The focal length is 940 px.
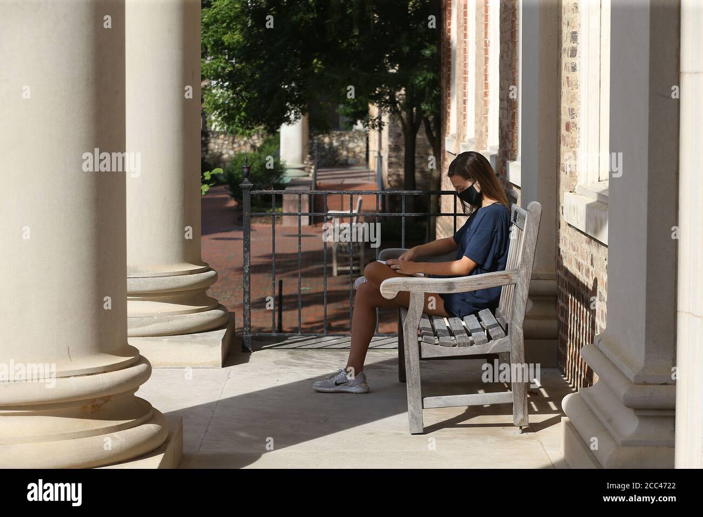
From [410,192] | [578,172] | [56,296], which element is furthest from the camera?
[410,192]

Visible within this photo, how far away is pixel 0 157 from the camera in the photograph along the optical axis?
332cm

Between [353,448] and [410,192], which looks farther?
[410,192]

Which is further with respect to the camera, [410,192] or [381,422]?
[410,192]

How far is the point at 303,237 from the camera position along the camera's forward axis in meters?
19.3

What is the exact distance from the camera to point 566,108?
596 centimetres

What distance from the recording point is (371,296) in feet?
18.0

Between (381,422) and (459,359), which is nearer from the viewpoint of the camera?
(381,422)

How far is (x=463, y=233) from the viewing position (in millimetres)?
5461

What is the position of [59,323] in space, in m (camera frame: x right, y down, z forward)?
(-1.06, 0.24, 3.43)

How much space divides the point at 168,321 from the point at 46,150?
118 inches

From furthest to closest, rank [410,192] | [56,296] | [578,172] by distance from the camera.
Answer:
[410,192] → [578,172] → [56,296]

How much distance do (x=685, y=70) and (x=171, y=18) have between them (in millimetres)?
4176

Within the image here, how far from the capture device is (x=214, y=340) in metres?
6.22

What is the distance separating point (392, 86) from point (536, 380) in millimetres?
7502

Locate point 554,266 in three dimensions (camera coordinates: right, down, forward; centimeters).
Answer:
(137, 6, 636)

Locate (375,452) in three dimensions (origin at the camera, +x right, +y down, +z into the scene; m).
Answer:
(0.11, 0.92, 4.45)

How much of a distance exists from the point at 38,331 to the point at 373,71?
985 cm

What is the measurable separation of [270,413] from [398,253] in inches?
58.1

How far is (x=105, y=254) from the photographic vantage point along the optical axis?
3.55 m

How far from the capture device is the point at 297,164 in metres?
28.5

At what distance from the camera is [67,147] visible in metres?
3.37

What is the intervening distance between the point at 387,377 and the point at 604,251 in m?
1.68
